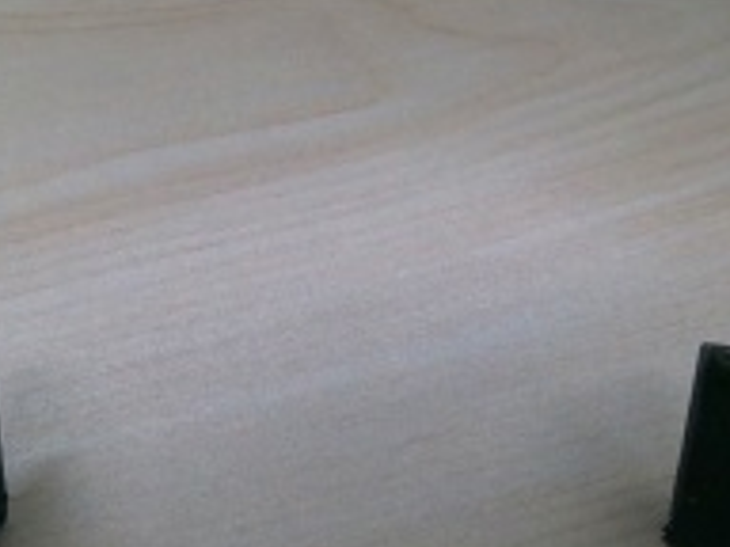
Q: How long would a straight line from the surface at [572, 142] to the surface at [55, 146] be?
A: about 81 millimetres
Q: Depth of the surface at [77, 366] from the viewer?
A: about 108 millimetres
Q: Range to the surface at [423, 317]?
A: about 117 millimetres
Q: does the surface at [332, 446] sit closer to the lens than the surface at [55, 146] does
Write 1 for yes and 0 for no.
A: 1
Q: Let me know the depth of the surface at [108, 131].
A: about 130 millimetres
